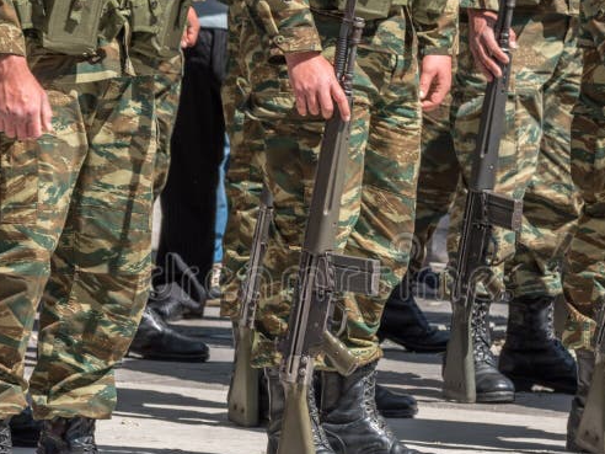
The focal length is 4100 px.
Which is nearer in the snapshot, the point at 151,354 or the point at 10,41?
the point at 10,41

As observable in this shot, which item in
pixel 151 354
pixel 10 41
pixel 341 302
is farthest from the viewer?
pixel 151 354

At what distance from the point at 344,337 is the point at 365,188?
1.35 feet

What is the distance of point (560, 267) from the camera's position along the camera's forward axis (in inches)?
607

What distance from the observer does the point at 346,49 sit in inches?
405

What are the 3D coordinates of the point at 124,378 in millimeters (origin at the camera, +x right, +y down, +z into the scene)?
(-649, 552, 14984)

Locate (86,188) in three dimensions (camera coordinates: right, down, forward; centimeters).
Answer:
(-50, -9, 955)

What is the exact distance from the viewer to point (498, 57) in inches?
552

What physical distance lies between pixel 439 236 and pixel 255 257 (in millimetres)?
11606

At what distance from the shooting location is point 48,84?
934 cm

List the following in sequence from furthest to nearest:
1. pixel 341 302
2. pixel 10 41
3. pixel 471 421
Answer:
1. pixel 471 421
2. pixel 341 302
3. pixel 10 41

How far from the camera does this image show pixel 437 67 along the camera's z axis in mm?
11807

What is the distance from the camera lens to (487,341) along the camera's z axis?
1470 centimetres

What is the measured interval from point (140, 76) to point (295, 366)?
117cm

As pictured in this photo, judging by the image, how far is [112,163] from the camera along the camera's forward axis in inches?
376

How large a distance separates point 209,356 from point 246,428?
3.46m

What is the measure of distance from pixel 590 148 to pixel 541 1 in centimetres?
221

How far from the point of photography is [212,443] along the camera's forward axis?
1220 centimetres

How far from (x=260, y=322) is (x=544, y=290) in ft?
13.8

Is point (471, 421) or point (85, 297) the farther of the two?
point (471, 421)

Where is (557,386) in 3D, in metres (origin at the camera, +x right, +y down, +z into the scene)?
(0.94, 0.59, 15.03)

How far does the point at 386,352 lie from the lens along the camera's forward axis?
16.9 metres

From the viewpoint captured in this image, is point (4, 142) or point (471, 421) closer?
point (4, 142)
